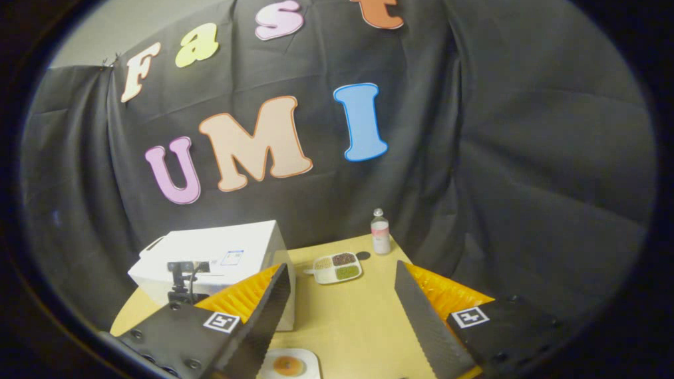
**Question:** Distance of the spot at column 493, row 199 from the lens? Reply in plain English.
**Answer:** I'd say 0.640 m.

**Question:** whats closer to the camera the microwave at pixel column 233, row 255 or the small bottle at pixel column 380, row 232
Reply in plain English.
**Answer:** The microwave.

**Question:** Of the two, the wooden table at pixel column 352, row 325 and the spot at column 175, row 82, which one is farther back? Reply in plain English.
**Answer:** The spot at column 175, row 82 is the farther one.

**Question:** From the camera's point of view, which is nearer: the spot at column 387, row 325 or the spot at column 197, row 72? Reply in plain English.
**Answer:** Looks like the spot at column 387, row 325.

